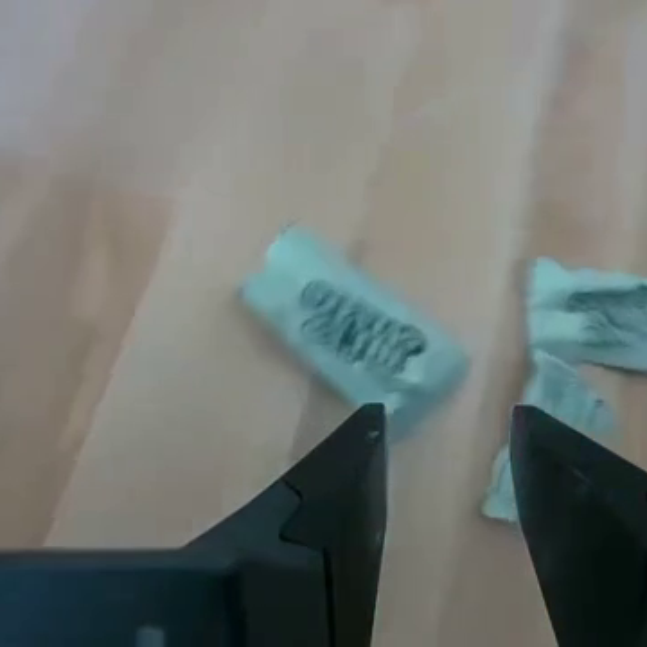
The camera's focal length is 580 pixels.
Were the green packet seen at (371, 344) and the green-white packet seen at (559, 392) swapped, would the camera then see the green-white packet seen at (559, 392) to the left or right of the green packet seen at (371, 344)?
Left
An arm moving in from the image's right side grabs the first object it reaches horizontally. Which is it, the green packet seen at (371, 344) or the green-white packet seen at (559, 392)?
The green-white packet
